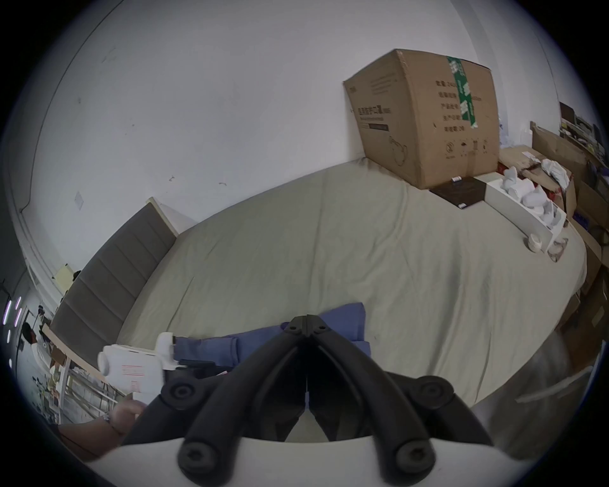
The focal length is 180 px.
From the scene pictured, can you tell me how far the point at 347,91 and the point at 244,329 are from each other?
1.20m

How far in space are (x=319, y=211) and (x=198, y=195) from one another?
3.065ft

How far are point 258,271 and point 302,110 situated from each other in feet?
3.03

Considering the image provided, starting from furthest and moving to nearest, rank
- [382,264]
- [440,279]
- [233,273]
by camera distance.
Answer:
[233,273] → [382,264] → [440,279]

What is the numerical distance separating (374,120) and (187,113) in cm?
107.2

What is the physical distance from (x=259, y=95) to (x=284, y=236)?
856mm

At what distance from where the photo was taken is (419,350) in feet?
0.71

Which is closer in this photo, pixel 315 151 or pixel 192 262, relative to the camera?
pixel 192 262

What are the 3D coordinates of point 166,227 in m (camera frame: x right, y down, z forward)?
(-1.055, -0.123, 1.111)

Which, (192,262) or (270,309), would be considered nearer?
(270,309)

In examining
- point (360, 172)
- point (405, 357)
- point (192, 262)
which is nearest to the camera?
point (405, 357)

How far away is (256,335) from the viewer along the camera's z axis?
325 mm

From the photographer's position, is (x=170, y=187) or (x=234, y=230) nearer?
(x=234, y=230)

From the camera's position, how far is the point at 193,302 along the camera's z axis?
49.2cm

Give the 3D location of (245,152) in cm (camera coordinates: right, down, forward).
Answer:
(-35.7, -55.9, 96.7)

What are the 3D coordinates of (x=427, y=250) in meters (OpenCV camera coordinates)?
(0.284, 0.015, 0.353)

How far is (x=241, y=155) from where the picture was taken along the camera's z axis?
975 millimetres

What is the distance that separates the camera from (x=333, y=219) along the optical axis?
0.57 m

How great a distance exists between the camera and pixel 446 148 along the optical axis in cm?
44.6

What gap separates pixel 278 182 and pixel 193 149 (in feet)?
2.00

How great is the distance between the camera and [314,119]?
88.7cm

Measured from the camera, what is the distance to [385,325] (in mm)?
272

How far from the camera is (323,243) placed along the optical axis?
1.649 feet
